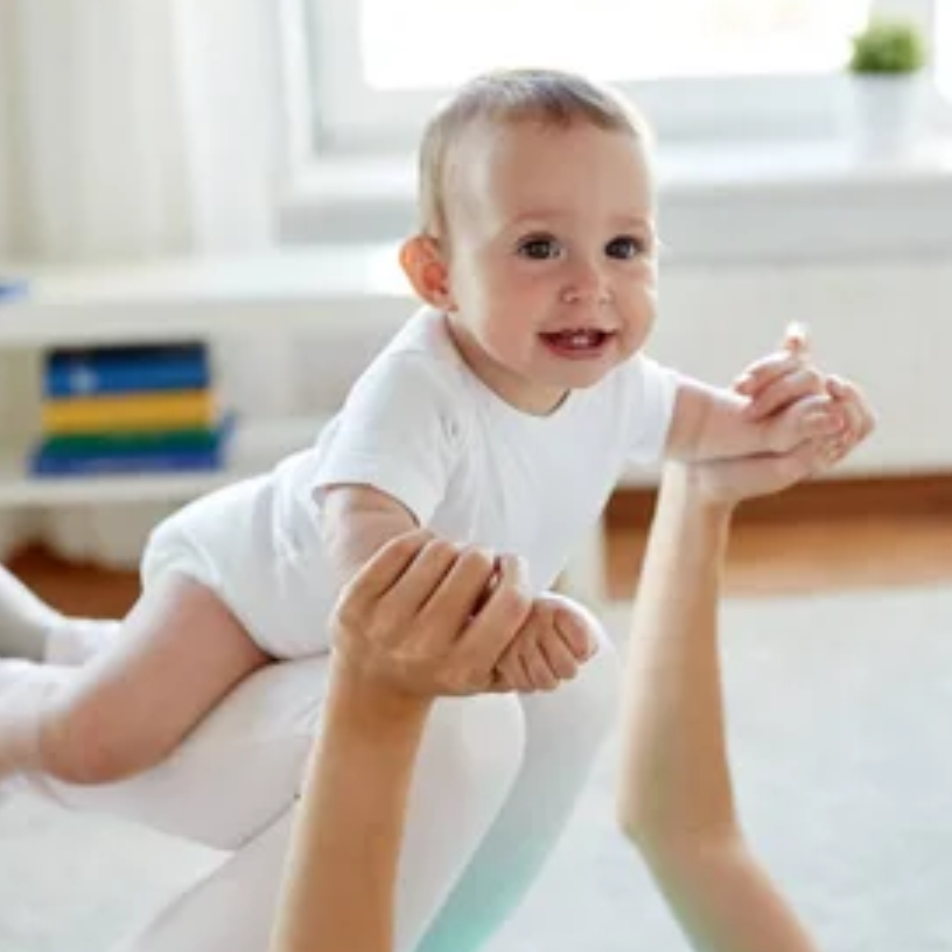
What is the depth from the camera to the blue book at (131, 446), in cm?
301.8
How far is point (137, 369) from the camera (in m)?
3.03
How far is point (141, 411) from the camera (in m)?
3.03
